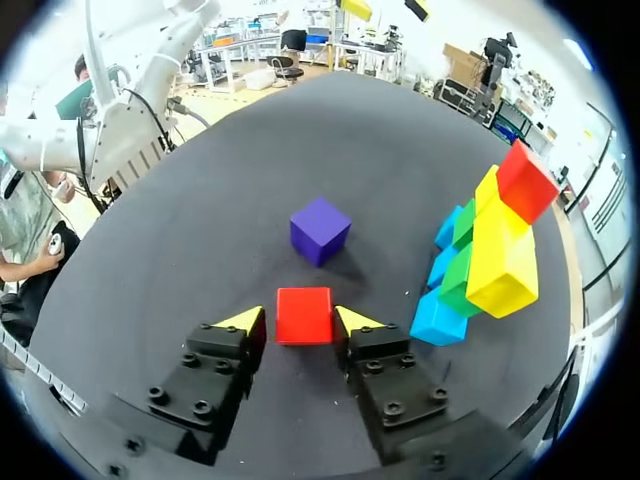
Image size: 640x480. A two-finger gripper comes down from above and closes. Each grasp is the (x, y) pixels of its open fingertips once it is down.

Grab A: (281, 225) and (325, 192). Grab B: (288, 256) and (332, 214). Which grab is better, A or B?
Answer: B

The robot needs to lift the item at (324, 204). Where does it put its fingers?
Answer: [[296, 202], [345, 283]]

